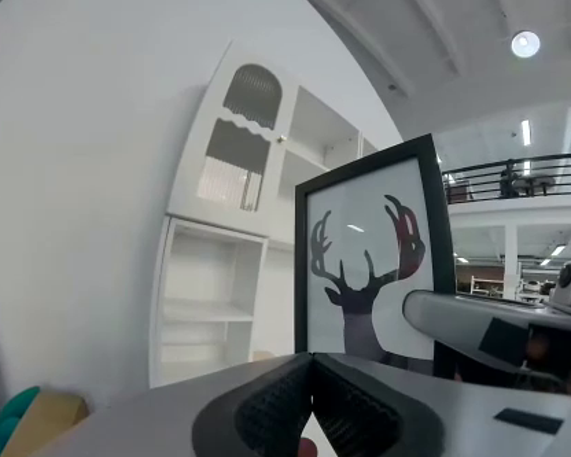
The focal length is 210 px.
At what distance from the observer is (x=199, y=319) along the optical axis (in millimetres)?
510

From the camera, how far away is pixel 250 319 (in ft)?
1.946

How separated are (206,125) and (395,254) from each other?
0.608 metres

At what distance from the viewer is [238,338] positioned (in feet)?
2.144

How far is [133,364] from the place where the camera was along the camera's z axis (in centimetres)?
54.9

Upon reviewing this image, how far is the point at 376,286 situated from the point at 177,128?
0.851 metres

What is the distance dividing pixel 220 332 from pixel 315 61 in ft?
5.197

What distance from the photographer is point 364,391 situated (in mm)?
59

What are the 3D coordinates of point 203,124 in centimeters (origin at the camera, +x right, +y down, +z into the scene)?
(-23.4, -29.8, 55.5)

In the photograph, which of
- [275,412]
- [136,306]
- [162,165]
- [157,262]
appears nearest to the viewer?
[275,412]

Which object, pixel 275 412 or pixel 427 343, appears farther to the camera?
pixel 427 343

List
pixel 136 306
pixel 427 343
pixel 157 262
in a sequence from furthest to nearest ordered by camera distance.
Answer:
pixel 136 306 > pixel 157 262 > pixel 427 343

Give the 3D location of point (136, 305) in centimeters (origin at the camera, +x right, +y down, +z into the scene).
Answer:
(-50.1, 24.1, 59.2)

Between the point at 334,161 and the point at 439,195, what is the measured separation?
1.017m

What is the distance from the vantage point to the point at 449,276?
0.362ft

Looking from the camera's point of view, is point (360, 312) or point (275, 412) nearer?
point (275, 412)

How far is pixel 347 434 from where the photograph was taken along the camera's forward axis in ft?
0.198

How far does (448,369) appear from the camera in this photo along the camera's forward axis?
0.090 m

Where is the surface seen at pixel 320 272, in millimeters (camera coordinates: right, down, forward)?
(34, 43, 195)

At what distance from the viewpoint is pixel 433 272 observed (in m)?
0.119

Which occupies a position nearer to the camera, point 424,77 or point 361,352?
point 361,352

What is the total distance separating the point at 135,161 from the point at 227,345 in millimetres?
741

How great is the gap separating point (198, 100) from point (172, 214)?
54.6cm
